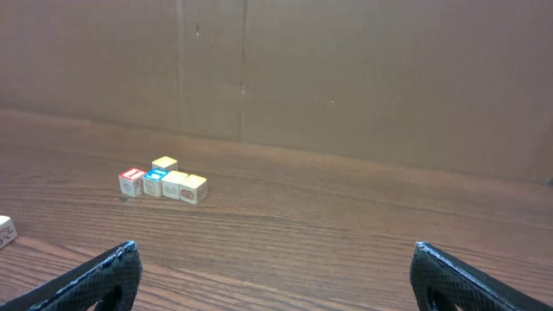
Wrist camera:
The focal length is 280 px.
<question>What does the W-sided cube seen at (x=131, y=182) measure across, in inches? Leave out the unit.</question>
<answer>1.3</answer>
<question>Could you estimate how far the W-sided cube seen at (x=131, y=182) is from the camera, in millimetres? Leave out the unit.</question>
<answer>416</answer>
